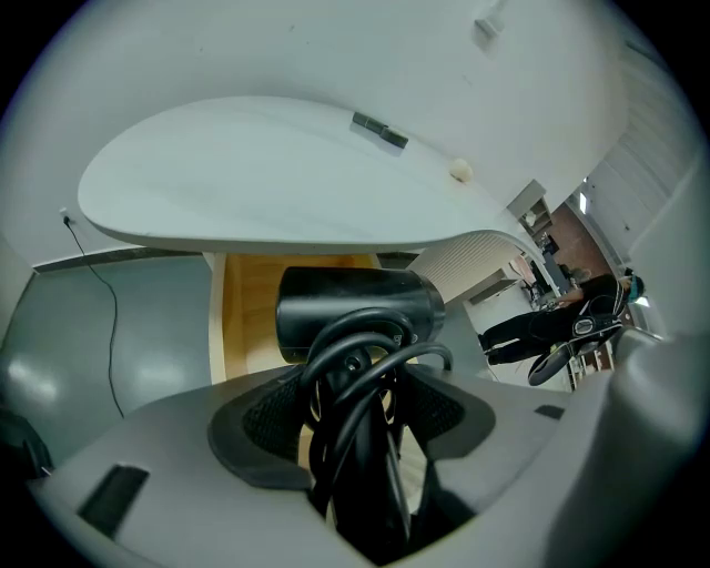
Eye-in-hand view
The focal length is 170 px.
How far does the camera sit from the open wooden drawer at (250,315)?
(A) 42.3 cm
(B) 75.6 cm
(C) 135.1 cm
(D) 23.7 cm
D
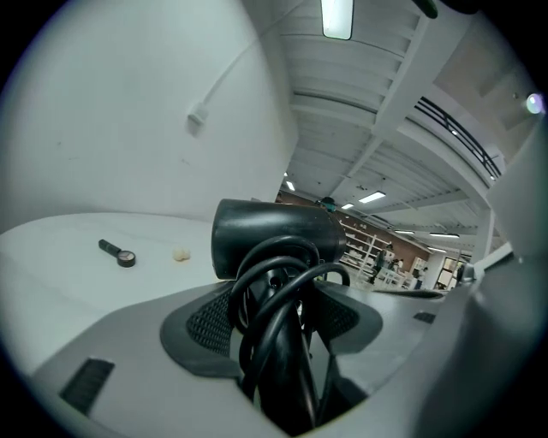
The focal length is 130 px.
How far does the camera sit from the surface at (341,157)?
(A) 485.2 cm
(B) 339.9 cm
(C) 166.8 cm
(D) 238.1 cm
D
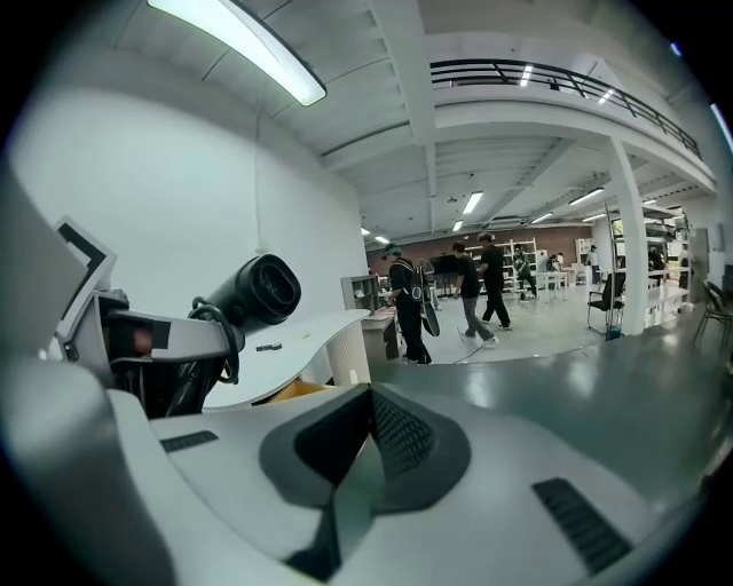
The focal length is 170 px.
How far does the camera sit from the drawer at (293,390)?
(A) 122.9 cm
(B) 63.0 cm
B
